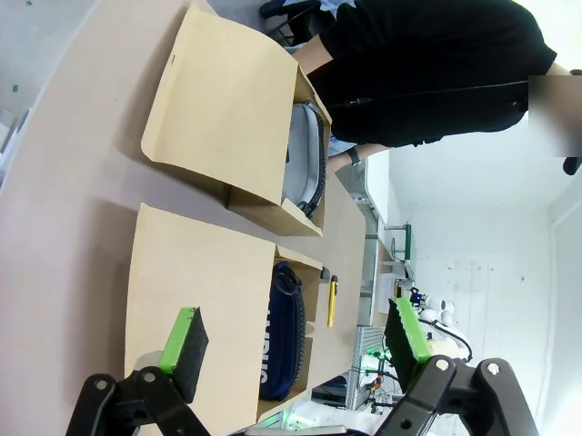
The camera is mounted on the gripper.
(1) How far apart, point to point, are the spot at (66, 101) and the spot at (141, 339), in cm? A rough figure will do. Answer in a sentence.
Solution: I get 22 centimeters.
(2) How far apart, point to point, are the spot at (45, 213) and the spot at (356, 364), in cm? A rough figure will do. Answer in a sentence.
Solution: I get 190 centimeters.
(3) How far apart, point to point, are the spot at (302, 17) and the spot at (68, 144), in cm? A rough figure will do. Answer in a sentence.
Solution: I get 204 centimeters.
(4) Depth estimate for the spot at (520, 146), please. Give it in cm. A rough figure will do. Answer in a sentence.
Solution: Its depth is about 260 centimeters.
